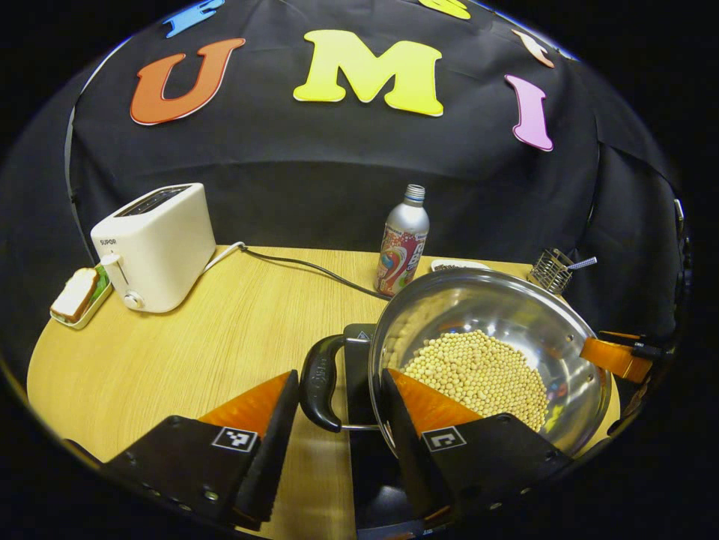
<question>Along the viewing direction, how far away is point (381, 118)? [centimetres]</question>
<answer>About 46.4 centimetres.</answer>
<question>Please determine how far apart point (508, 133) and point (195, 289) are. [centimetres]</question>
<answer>About 86.9 centimetres.</answer>
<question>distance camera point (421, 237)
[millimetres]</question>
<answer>About 323 millimetres.</answer>
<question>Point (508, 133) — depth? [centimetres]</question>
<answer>About 48.6 centimetres.</answer>
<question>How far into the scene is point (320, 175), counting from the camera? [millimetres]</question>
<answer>About 519 millimetres.</answer>
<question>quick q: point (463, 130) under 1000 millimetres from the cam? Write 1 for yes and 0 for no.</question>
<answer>1</answer>
